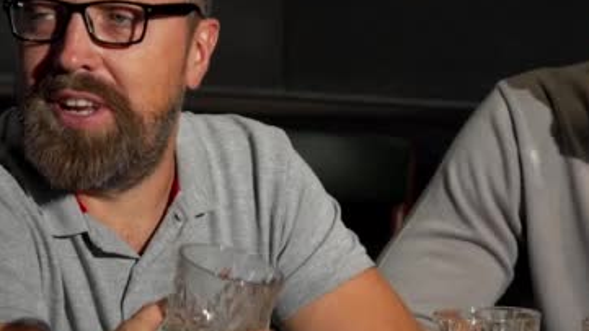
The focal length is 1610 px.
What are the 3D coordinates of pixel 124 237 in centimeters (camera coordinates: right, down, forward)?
(-21, 9, 201)

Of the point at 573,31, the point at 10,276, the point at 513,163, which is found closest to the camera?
the point at 10,276

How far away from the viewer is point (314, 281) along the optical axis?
6.94ft

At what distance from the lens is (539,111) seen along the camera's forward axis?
101 inches

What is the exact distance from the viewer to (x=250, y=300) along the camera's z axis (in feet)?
4.86

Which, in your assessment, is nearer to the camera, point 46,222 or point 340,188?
point 46,222

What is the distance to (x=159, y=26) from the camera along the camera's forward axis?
1.99 meters

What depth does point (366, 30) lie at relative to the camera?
190 inches

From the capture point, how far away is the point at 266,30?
5.09 meters

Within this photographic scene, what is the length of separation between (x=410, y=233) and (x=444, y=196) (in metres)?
0.09

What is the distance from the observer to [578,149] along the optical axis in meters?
2.54

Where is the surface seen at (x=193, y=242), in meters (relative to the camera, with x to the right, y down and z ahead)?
(-0.13, 0.10, 2.02)

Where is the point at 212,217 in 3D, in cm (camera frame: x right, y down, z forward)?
(-10, 7, 207)

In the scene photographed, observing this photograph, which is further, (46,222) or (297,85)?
(297,85)

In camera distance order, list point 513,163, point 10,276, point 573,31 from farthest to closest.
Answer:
point 573,31
point 513,163
point 10,276

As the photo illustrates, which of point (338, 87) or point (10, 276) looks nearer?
point (10, 276)

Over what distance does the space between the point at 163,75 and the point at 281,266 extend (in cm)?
30

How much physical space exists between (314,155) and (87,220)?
0.93 metres

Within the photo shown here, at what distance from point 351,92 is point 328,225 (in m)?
2.74

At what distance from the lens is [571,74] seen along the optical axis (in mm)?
2637

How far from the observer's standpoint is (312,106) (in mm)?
4784

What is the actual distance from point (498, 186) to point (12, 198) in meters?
0.90

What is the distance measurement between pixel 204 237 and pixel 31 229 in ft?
0.76
